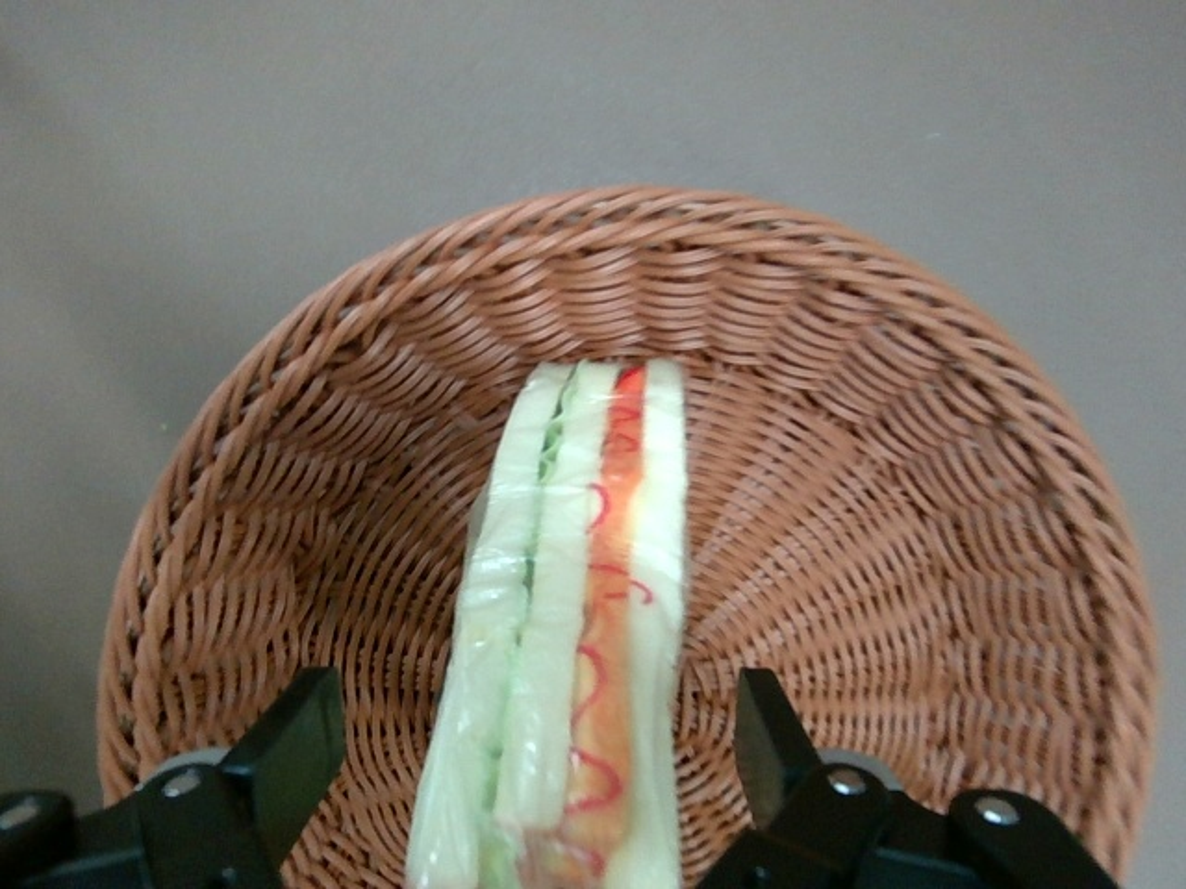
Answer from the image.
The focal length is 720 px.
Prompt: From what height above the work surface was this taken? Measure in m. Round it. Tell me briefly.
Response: The camera is at 0.25m.

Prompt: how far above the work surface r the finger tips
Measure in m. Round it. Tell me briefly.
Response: The drop is 0.09m.

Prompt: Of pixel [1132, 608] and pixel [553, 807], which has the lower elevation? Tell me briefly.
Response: It's pixel [1132, 608].

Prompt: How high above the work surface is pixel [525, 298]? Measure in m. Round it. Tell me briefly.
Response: It's 0.04m up.

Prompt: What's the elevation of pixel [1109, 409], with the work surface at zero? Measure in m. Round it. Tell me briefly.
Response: It's 0.00m up.

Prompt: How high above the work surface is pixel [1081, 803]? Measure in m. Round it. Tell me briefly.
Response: Its height is 0.05m.

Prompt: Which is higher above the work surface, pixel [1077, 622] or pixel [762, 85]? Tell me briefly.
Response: Pixel [1077, 622] is higher.

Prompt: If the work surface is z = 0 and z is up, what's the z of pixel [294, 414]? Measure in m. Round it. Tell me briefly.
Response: Its height is 0.05m.

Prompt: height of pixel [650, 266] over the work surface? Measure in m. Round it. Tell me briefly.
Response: Its height is 0.04m.

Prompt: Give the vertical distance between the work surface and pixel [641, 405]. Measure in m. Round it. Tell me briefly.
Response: It's 0.04m up.

